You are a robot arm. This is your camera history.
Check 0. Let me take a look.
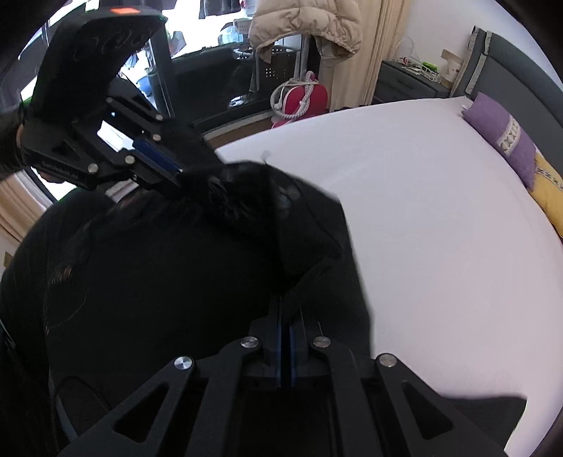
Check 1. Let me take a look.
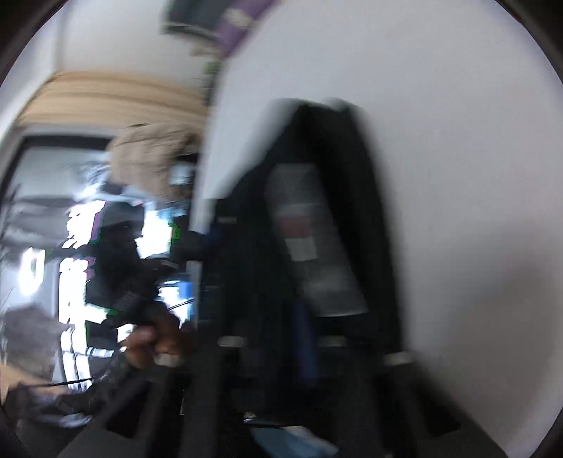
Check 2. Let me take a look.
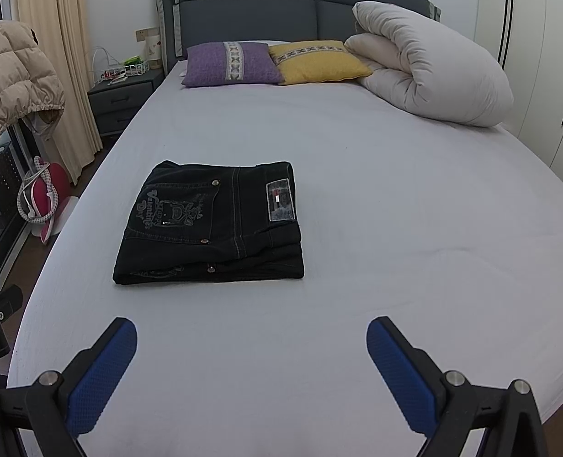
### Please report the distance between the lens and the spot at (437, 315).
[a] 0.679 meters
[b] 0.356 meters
b

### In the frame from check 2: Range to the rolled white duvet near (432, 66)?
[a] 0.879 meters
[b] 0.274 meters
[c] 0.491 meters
a

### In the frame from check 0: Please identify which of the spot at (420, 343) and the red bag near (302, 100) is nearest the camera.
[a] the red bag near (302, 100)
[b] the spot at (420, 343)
b

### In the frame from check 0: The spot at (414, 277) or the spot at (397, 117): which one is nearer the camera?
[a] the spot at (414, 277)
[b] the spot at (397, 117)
a

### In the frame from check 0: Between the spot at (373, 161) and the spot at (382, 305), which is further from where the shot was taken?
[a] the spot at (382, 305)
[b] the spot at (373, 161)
b

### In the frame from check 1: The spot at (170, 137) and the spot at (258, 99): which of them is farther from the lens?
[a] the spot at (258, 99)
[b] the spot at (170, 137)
b

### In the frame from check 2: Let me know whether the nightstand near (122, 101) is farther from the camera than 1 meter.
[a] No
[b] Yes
b

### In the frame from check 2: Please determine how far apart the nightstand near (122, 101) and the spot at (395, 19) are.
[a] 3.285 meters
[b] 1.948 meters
b

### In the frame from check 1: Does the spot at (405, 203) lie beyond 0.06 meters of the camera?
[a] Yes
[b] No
a

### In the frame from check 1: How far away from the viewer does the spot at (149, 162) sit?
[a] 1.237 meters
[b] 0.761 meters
a

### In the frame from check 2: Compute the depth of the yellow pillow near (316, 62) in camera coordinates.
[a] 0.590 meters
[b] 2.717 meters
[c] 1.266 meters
c

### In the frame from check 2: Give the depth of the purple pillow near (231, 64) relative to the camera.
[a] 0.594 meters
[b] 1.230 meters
b

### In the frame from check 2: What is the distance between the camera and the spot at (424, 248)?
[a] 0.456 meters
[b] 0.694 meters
a

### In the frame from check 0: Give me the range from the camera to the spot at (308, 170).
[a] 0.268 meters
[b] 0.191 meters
a

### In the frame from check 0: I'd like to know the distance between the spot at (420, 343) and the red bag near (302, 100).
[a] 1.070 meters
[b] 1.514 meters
b

